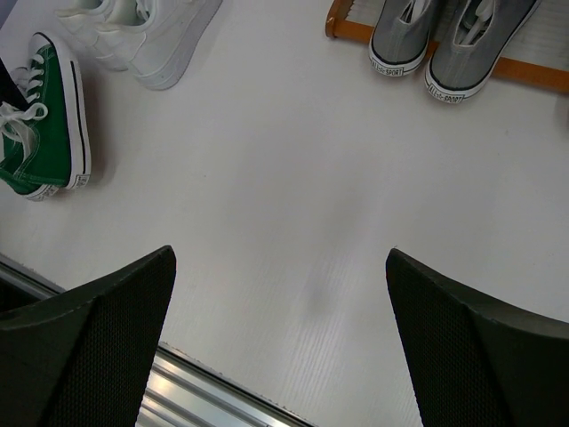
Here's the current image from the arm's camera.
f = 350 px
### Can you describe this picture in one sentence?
Two dark gripper fingers reach over a pale floor, with green, white and grey shoes around the edges and a wood-edged rack under the grey pair.

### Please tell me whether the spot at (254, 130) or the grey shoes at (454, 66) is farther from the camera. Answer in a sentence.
Seen from the camera, of the spot at (254, 130) and the grey shoes at (454, 66) the further one is the spot at (254, 130).

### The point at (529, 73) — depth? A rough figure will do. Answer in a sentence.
In this image, the depth of the point at (529, 73) is roughly 40 cm.

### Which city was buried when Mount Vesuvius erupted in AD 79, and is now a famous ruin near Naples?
The city was Pompeii.

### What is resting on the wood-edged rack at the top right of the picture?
A pair of grey shoes

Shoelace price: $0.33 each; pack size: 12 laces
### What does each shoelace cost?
$0.33

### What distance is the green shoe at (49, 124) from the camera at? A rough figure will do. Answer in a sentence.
From the lens, the green shoe at (49, 124) is about 45 cm away.

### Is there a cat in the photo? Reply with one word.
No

